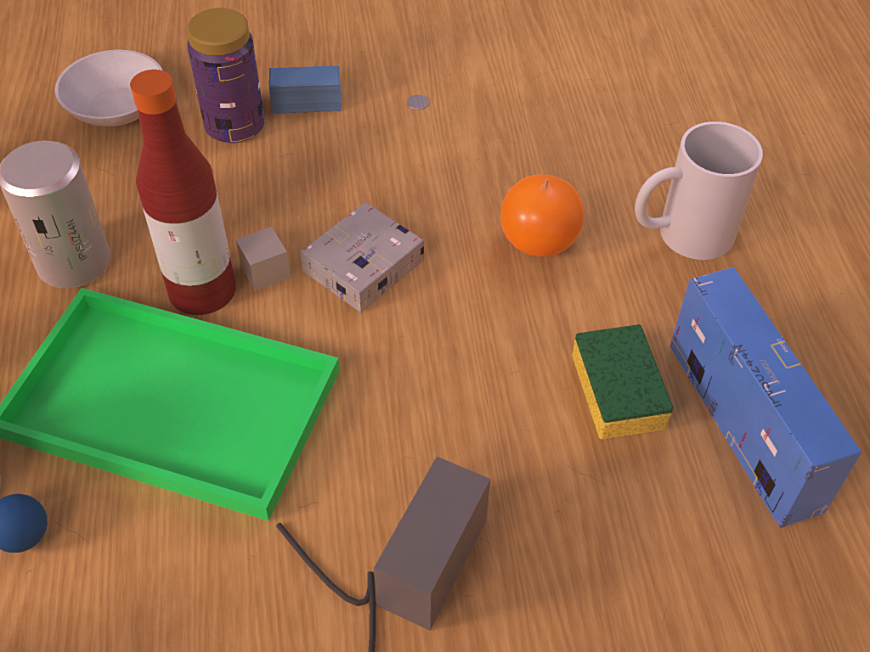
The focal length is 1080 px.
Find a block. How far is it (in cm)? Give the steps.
Location: (263, 258)
Edge pixels: (254, 232), (273, 284)
Span in the image = sqrt((273 - 254)^2 + (284 - 232)^2) = 55 px
Physical span: about 4.9 cm
Depth = focal length * physical span / span in the image = 1080 * 4.9 / 55 = 96.2 cm
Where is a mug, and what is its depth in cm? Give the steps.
Location: (703, 193)
Edge pixels: (675, 250), (718, 121)
Span in the image = sqrt((718 - 675)^2 + (250 - 121)^2) = 136 px
Physical span: about 12.1 cm
Depth = focal length * physical span / span in the image = 1080 * 12.1 / 136 = 96.1 cm
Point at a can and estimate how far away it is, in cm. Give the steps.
Location: (55, 213)
Edge pixels: (27, 144), (86, 284)
Span in the image = sqrt((86 - 27)^2 + (284 - 144)^2) = 152 px
Physical span: about 13.1 cm
Depth = focal length * physical span / span in the image = 1080 * 13.1 / 152 = 93.1 cm
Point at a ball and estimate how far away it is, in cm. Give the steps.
Location: (21, 523)
Edge pixels: (23, 494), (23, 551)
Span in the image = 551 - 494 = 57 px
Physical span: about 4.1 cm
Depth = focal length * physical span / span in the image = 1080 * 4.1 / 57 = 77.7 cm
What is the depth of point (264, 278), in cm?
95.4
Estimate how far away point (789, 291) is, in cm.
96.6
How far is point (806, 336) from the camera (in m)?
0.934
